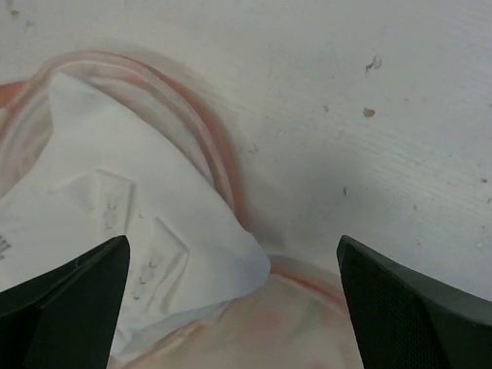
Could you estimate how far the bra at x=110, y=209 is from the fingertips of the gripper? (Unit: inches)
4.4 in

